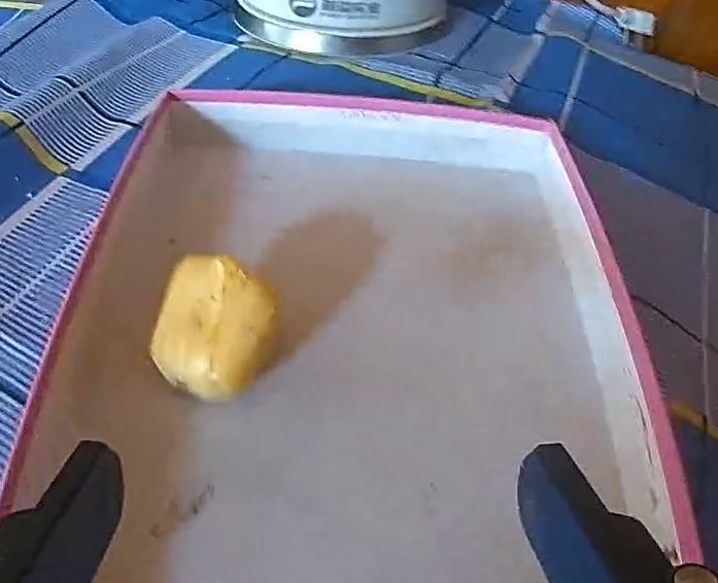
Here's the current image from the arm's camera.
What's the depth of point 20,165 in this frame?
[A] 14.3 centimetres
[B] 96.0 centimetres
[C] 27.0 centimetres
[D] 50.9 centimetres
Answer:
C
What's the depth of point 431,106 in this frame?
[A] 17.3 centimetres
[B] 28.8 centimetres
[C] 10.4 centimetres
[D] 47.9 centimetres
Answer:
B
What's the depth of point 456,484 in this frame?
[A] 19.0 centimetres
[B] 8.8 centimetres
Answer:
A
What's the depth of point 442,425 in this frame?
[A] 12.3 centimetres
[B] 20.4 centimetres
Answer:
B
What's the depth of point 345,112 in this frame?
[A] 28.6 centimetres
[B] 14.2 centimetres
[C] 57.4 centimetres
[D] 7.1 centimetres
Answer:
A
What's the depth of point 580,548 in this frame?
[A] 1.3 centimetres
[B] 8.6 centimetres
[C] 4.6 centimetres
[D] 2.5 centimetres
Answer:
B
